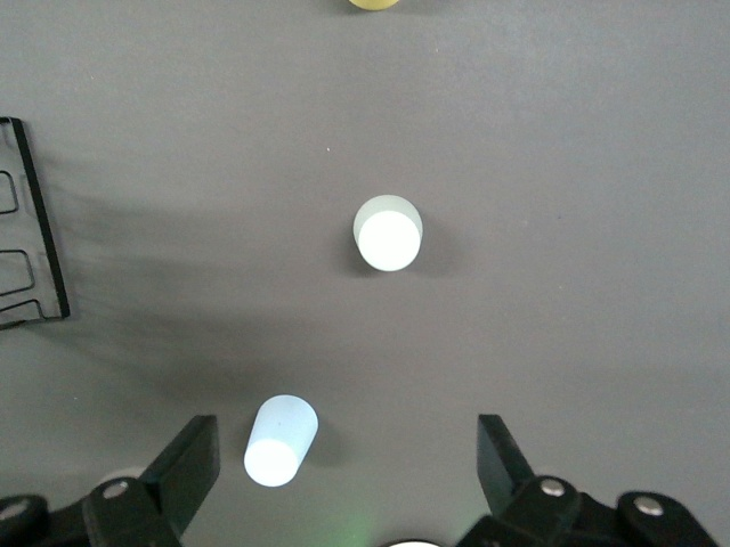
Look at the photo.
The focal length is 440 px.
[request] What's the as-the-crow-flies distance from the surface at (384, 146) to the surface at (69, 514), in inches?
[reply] roughly 16.6 in
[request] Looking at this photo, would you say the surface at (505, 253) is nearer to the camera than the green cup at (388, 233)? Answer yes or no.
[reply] No
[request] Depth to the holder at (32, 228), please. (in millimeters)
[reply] 496 mm.
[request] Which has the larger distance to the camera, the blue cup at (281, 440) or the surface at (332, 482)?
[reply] The surface at (332, 482) sits farther back.
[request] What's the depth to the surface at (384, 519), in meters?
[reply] Estimated at 0.578 m.
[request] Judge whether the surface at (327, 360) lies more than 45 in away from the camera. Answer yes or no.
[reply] No
